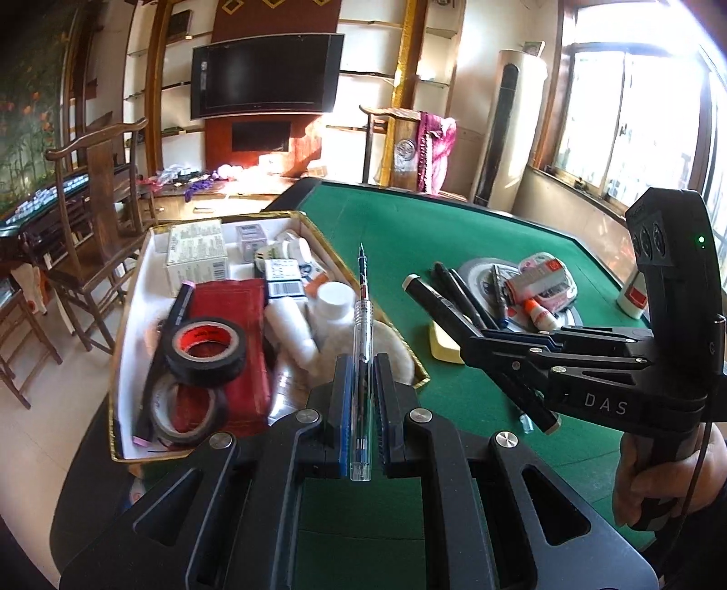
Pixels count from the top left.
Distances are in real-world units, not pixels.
* **point-to-point distance the point at (263, 187)–the point at (336, 383):** 216.6 cm.
* **camera depth of the point at (263, 187):** 194.0 cm.
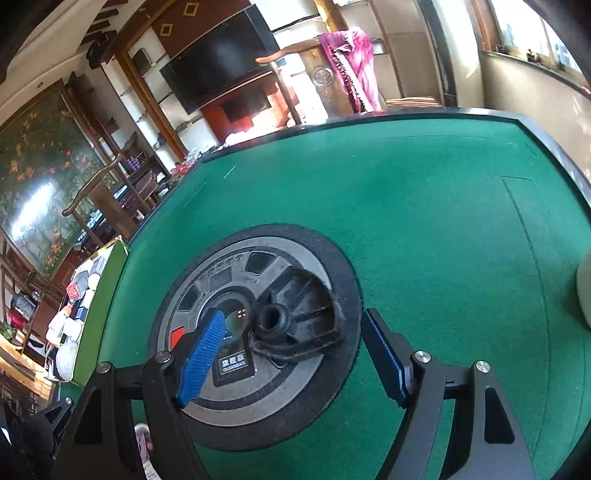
* **point-to-point distance the point at (341, 155)–the point at (461, 219):** 20.5 cm.
* **camera depth of the point at (233, 424):** 12.7 cm.
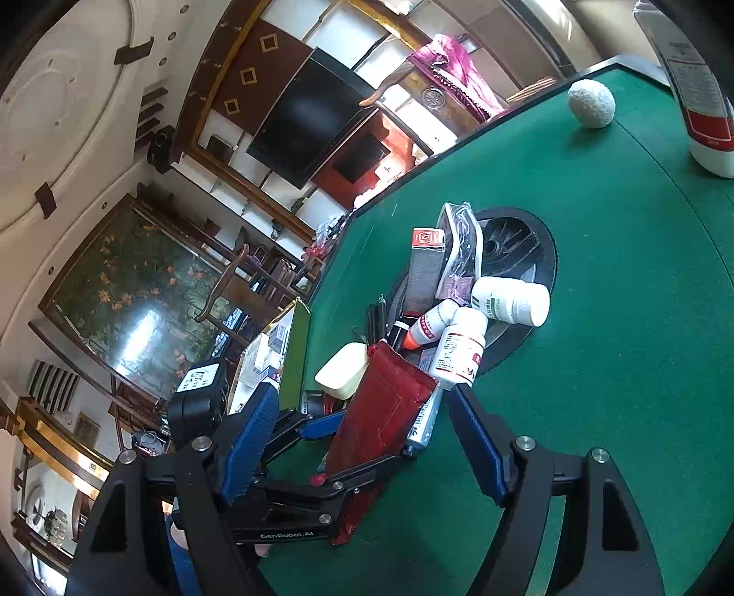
* **point-to-point distance the point at (371, 103)–the point at (447, 200):** 81.3 cm.
* **camera depth of the point at (438, 295):** 24.4 cm.
